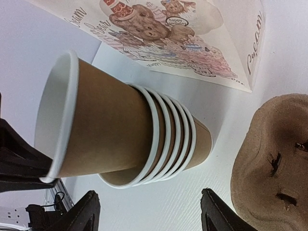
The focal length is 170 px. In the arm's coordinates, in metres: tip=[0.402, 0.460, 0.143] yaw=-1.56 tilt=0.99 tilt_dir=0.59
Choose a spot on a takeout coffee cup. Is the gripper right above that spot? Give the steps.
Takeout coffee cup: at (96, 120)
Spot straight below the gripper: (219, 179)
Error right in the image ≈ 0.000 m
Error up in the image ≈ 0.043 m
Image right, in the arm's axes = (cos(yaw), sin(yaw)) = (cos(-1.56), sin(-1.56)) = (0.011, -1.000)
Image up, in the arm's axes = (-sin(yaw), cos(yaw)) = (1.000, 0.011)
Move = error right × image right + error up × image up = 0.000 × (0.011, -1.000) + 0.043 × (1.000, 0.011) = (0.043, 0.000) m
New position = tip + move = (0.402, 0.460) + (0.043, 0.000) = (0.445, 0.460) m
Distance to move = √(0.043² + 0.000²) = 0.043 m
Lined up (within 0.02 m)? 0.043 ≥ 0.02, so no
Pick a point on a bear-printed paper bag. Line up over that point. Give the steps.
Bear-printed paper bag: at (169, 33)
Spot straight below the gripper: (219, 179)
Error right in the image ≈ 0.012 m (measured in the arm's xy plane; from this camera angle, the point appears left of the landing spot)
Error up in the image ≈ 0.138 m
Image right, in the arm's axes = (cos(yaw), sin(yaw)) = (cos(-1.56), sin(-1.56)) = (0.011, -1.000)
Image up, in the arm's axes = (-sin(yaw), cos(yaw)) = (1.000, 0.011)
Move = error right × image right + error up × image up = 0.012 × (0.011, -1.000) + 0.138 × (1.000, 0.011) = (0.138, -0.010) m
New position = tip + move = (0.402, 0.460) + (0.138, -0.010) = (0.540, 0.450) m
Distance to move = √(0.138² + (-0.010)²) = 0.138 m
Lined up before the move (within 0.02 m)? 0.138 ≥ 0.02, so no
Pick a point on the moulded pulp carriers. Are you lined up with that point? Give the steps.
Moulded pulp carriers: at (272, 158)
Spot straight below the gripper: (219, 179)
Error right in the image ≈ 0.072 m
Error up in the image ≈ 0.018 m
Image right, in the arm's axes = (cos(yaw), sin(yaw)) = (cos(-1.56), sin(-1.56)) = (0.011, -1.000)
Image up, in the arm's axes = (-sin(yaw), cos(yaw)) = (1.000, 0.011)
Move = error right × image right + error up × image up = 0.072 × (0.011, -1.000) + 0.018 × (1.000, 0.011) = (0.019, -0.072) m
New position = tip + move = (0.402, 0.460) + (0.019, -0.072) = (0.421, 0.388) m
Distance to move = √(0.019² + (-0.072)²) = 0.074 m
Lined up (within 0.02 m)? 0.074 ≥ 0.02, so no
